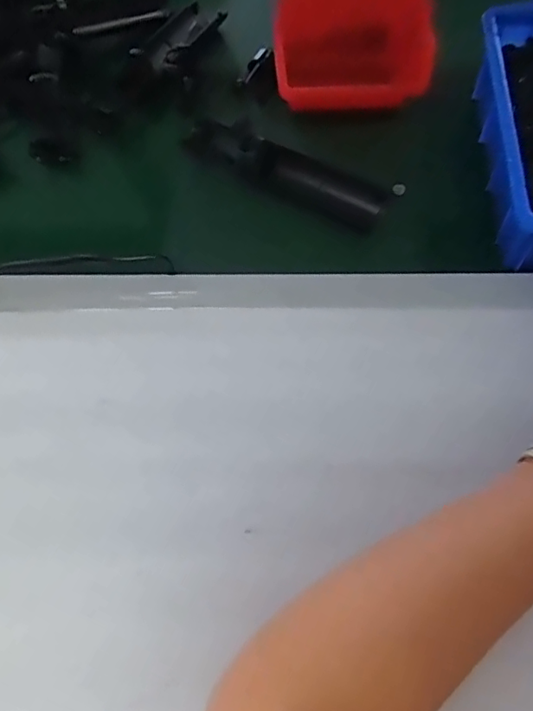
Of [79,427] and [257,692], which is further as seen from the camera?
[79,427]

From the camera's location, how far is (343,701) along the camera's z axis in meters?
0.218

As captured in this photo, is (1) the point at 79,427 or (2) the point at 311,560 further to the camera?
(1) the point at 79,427

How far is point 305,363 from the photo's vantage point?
1.155ft

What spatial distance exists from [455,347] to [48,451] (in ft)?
0.835

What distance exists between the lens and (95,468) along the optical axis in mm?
328

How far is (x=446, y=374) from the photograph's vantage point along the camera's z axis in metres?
0.345

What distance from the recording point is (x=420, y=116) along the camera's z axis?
45.2 centimetres

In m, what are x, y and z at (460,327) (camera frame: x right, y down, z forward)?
(0.123, -0.018, 0.358)

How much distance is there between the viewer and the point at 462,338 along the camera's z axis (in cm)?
35.5

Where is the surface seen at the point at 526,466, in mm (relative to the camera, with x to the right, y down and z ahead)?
(117, 50, 255)

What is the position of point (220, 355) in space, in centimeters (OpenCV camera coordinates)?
(-2.9, 0.0, 35.1)

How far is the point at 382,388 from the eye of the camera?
1.119ft

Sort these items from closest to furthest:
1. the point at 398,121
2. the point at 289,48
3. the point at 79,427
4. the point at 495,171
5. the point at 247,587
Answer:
1. the point at 247,587
2. the point at 79,427
3. the point at 495,171
4. the point at 398,121
5. the point at 289,48

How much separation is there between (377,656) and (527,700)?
0.405ft

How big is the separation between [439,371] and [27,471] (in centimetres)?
25.3

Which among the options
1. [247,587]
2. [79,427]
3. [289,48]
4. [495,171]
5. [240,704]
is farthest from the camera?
[289,48]

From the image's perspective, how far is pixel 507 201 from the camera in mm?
366

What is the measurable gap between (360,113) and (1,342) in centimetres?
32.2

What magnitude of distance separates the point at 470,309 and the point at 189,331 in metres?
0.181

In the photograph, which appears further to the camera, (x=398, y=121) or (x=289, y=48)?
(x=289, y=48)

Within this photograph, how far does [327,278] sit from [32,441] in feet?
0.701

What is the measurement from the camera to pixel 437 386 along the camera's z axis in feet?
1.123
